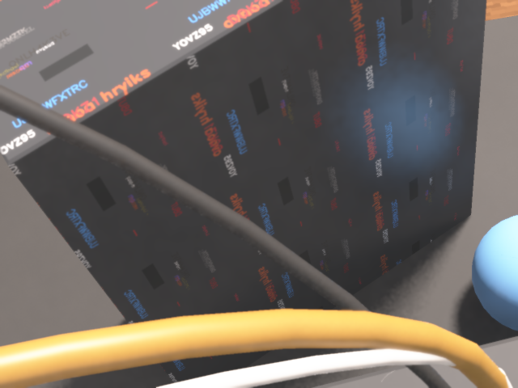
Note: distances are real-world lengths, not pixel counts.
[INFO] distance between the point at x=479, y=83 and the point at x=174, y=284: 138 millimeters.
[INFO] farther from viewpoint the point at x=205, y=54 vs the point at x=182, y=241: The point at x=182, y=241.
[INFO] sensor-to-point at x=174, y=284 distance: 309 millimeters.
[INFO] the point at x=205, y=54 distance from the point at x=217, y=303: 130 millimeters.
